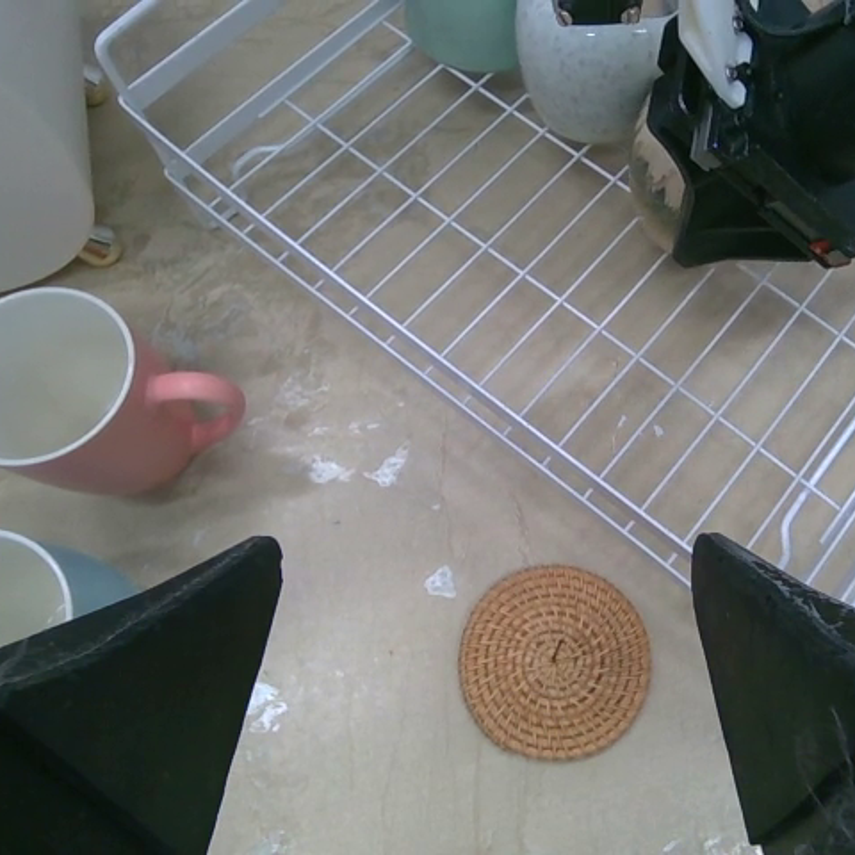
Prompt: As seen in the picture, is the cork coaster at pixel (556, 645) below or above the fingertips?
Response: Below

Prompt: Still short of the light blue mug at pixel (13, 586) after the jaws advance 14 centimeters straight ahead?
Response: Nope

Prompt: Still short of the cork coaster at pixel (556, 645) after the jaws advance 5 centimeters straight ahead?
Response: Yep

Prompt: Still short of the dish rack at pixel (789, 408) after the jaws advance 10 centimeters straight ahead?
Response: Yep

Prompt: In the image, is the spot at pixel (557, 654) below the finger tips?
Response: Yep

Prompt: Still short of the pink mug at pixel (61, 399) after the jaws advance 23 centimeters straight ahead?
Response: Nope

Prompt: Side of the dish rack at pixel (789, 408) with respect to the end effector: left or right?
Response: right

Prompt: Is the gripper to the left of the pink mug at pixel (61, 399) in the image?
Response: Nope

